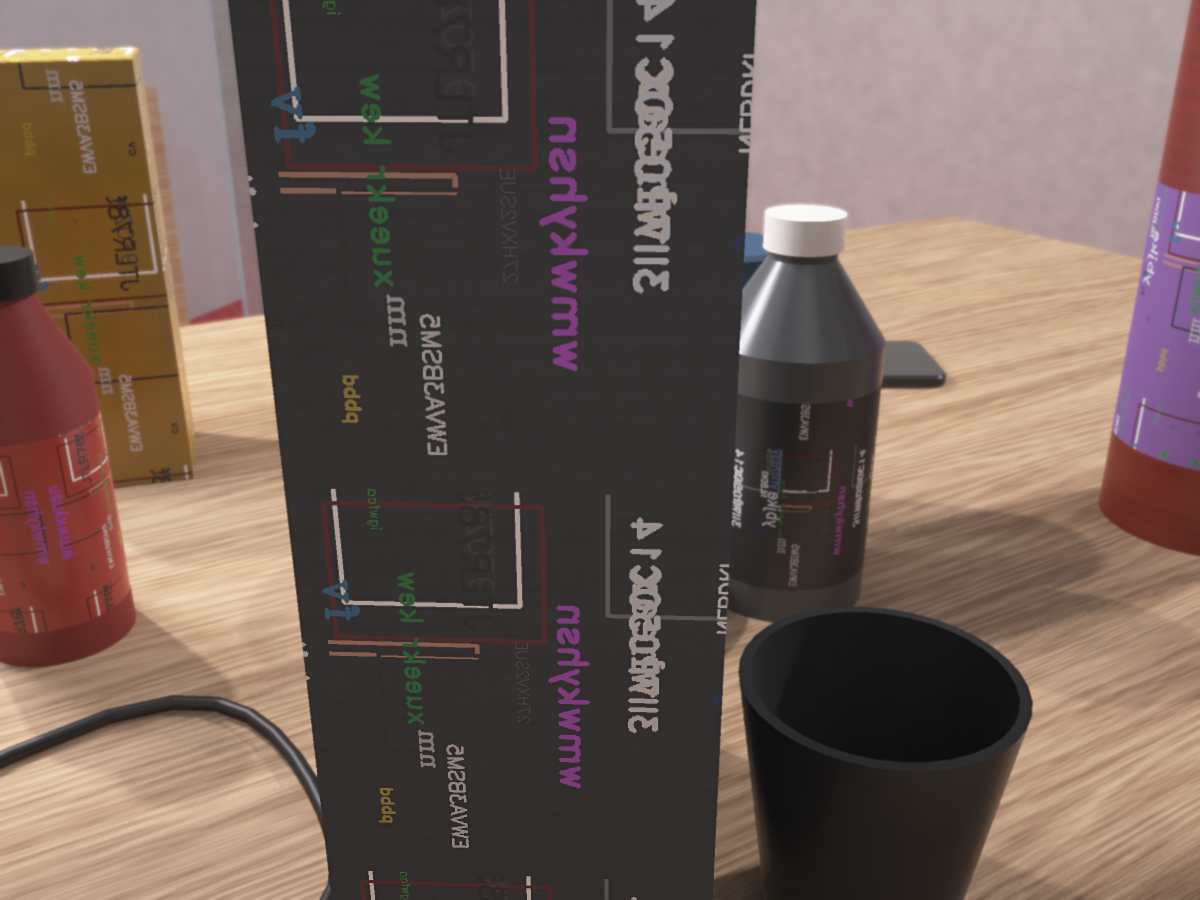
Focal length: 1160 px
<question>the depth at the bottle located at column 803, row 423 in cm?</question>
<answer>The depth of the bottle located at column 803, row 423 is 42.7cm.</answer>
<question>Would you say the cup located at column 876, row 713 or the box located at column 99, row 242 is farther from the camera?</question>
<answer>Seen from the camera, of the cup located at column 876, row 713 and the box located at column 99, row 242 the further one is the box.</answer>
<question>Is the camera closer to the point at column 302, row 53 than to the point at column 123, row 272? (Y/N)</question>
<answer>Y</answer>
<question>Which is nearer to us in this shot, the point at column 997, row 848 or the point at column 137, row 653?</question>
<answer>Between the point at column 997, row 848 and the point at column 137, row 653, the one that comes first in depth is the point at column 997, row 848.</answer>
